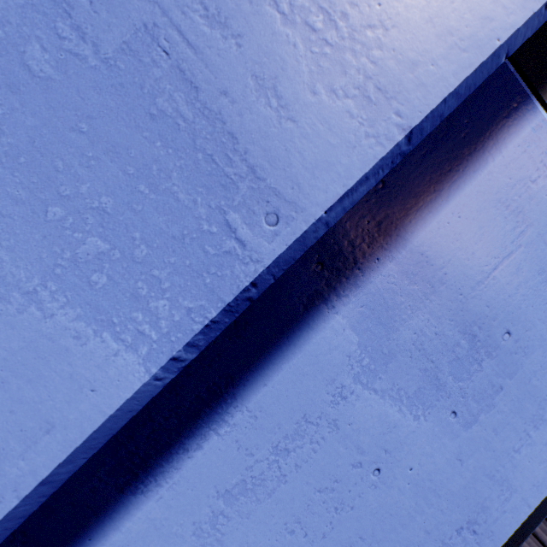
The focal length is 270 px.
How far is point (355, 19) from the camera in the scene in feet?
2.45

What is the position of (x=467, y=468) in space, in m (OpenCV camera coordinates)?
(1.01, 1.01, 1.41)

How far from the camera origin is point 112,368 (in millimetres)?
702

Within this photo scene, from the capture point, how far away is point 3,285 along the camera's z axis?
66cm

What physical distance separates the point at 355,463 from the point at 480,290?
1067 mm

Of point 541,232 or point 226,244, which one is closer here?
point 226,244

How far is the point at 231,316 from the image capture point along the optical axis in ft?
2.53

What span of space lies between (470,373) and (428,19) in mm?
1491

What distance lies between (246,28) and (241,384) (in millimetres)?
1265

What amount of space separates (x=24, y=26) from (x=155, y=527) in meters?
1.82

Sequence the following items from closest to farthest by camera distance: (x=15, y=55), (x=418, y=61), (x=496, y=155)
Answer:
(x=15, y=55) < (x=418, y=61) < (x=496, y=155)

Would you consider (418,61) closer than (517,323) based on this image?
Yes

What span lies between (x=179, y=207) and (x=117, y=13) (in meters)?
0.49

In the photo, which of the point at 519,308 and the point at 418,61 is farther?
the point at 519,308

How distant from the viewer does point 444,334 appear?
4.49 ft

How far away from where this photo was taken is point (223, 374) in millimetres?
1237

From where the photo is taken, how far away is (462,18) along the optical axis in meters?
0.79

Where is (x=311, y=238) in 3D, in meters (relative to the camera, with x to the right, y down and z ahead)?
(0.11, -0.10, 0.79)

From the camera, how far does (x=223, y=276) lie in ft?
2.39

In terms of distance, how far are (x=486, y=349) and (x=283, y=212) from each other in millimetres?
1370

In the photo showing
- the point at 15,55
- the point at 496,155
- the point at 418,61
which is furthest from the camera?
the point at 496,155

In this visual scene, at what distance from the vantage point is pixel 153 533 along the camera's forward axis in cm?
122

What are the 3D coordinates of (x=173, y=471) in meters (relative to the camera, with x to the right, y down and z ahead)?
(-0.45, 0.89, 1.22)
